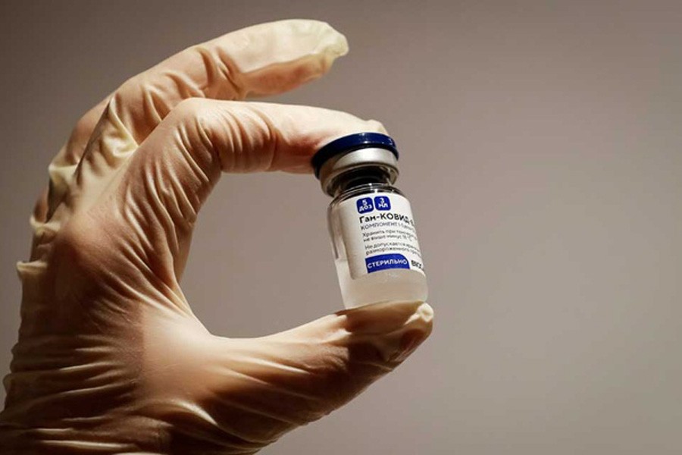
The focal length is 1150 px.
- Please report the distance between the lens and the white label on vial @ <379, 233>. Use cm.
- 25.7 cm
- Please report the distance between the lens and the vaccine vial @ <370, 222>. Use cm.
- 25.8 cm
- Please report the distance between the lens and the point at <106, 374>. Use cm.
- 26.3 cm
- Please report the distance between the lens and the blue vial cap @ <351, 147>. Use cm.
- 27.1 cm
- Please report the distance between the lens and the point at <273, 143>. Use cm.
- 28.9 cm
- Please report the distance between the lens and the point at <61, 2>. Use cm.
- 40.4 cm
